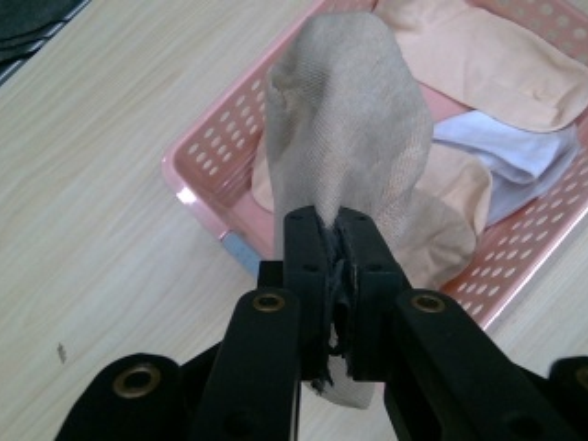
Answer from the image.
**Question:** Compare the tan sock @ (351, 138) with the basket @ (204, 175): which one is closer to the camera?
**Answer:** tan sock

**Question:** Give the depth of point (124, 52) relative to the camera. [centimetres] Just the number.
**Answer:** 35.7

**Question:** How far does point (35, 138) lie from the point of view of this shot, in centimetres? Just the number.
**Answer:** 34.9

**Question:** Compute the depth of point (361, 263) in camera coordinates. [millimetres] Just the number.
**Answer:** 84

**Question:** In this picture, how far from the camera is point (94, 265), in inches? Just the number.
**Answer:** 12.9

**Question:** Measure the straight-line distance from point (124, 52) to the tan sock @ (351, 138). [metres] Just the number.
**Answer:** 0.313

